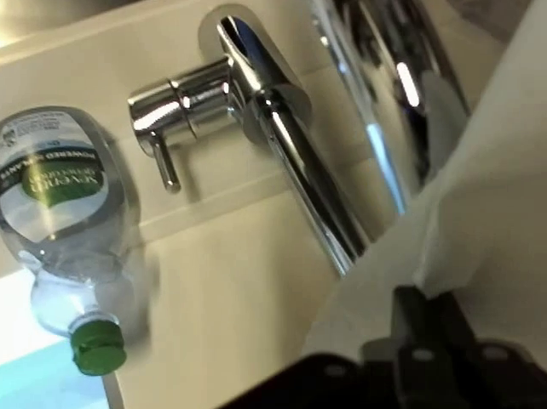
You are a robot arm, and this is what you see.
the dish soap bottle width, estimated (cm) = 7.7
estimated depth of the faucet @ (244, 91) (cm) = 44.6
